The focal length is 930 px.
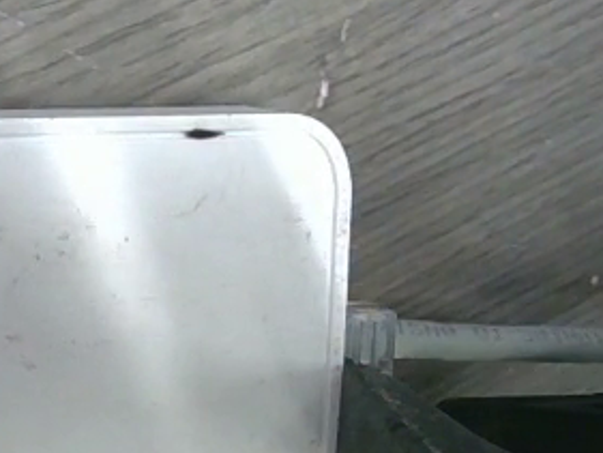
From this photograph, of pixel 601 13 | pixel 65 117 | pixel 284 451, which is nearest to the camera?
pixel 65 117

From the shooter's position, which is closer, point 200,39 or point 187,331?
point 187,331

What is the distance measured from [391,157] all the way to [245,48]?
35 millimetres

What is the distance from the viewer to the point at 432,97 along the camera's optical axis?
0.174 metres

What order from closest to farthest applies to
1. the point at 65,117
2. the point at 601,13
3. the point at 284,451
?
the point at 65,117
the point at 284,451
the point at 601,13

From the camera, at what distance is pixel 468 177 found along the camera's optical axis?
7.14 inches

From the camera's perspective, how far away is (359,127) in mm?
169

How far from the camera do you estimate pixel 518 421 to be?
0.171 meters

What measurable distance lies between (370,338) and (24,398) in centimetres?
6.5

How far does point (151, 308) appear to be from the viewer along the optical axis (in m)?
0.130

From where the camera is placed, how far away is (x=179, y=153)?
128 mm

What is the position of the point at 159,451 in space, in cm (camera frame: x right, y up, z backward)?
(-2.1, -3.3, -13.4)

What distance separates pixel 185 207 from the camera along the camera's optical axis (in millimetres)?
130

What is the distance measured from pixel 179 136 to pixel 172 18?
0.031m

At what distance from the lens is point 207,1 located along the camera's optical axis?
15.3 centimetres

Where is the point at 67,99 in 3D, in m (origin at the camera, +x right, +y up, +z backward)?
(-0.038, 0.020, -0.146)

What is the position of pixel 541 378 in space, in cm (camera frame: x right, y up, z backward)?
(4.7, -3.1, -19.8)

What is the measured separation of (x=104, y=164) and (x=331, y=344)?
0.150ft

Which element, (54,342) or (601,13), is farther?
(601,13)

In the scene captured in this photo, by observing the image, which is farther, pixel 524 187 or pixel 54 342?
pixel 524 187

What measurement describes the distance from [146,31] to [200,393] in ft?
0.192

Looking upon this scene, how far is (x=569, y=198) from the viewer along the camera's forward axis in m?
0.192

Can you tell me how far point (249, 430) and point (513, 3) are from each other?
0.300ft
